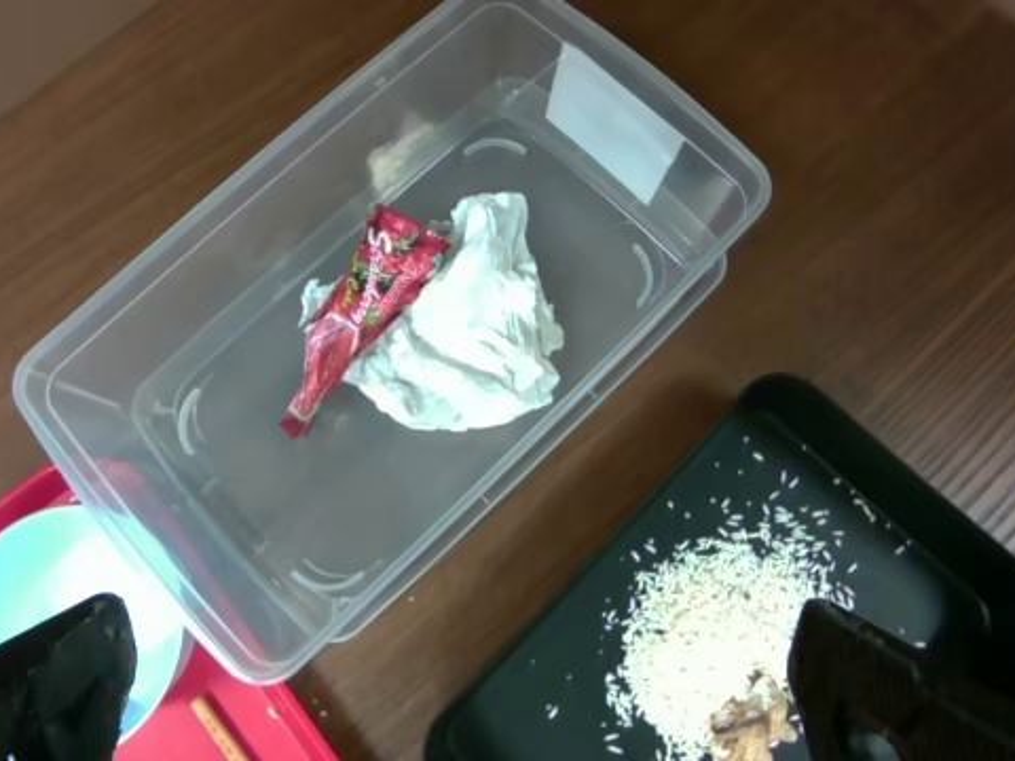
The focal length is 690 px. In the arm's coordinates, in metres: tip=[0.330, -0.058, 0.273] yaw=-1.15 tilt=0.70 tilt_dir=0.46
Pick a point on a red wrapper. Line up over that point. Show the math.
Red wrapper: pixel (398, 254)
Spot straight below the gripper: (478, 586)
Error right in the image ≈ -0.045 m
Error up in the image ≈ 0.177 m
Image right, in the arm's axes = (cos(yaw), sin(yaw)) = (cos(-1.15), sin(-1.15)) = (0.408, -0.913)
Image up, in the arm's axes = (-sin(yaw), cos(yaw)) = (0.913, 0.408)
Move = error right * image right + error up * image up = -0.045 * (0.408, -0.913) + 0.177 * (0.913, 0.408) = (0.143, 0.113) m
Target = tip + move = (0.330, -0.058) + (0.143, 0.113) = (0.473, 0.055) m
Distance to move = sqrt(0.143^2 + 0.113^2) = 0.182 m
Lined up already (within 0.02 m)? 0.182 >= 0.02, so no
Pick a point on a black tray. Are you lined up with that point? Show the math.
Black tray: pixel (954, 595)
Spot straight below the gripper: (478, 586)
Error right in the image ≈ 0.253 m
Error up in the image ≈ -0.002 m
Image right, in the arm's axes = (cos(yaw), sin(yaw)) = (cos(-1.15), sin(-1.15)) = (0.408, -0.913)
Image up, in the arm's axes = (-sin(yaw), cos(yaw)) = (0.913, 0.408)
Move = error right * image right + error up * image up = 0.253 * (0.408, -0.913) + (-0.002) * (0.913, 0.408) = (0.101, -0.232) m
Target = tip + move = (0.330, -0.058) + (0.101, -0.232) = (0.431, -0.290) m
Distance to move = sqrt(0.101^2 + (-0.232)^2) = 0.253 m
Lined up (within 0.02 m)? 0.253 >= 0.02, so no
